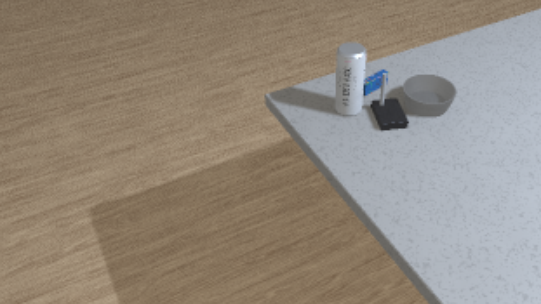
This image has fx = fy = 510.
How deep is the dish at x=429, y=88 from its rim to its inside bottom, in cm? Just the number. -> 3.3
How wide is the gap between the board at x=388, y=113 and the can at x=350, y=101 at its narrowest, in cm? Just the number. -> 1.9
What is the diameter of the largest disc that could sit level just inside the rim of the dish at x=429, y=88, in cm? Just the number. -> 9.6
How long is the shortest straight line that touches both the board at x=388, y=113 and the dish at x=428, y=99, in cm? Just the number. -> 1.3
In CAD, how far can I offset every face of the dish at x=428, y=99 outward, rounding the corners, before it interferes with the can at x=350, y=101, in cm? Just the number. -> 8.0
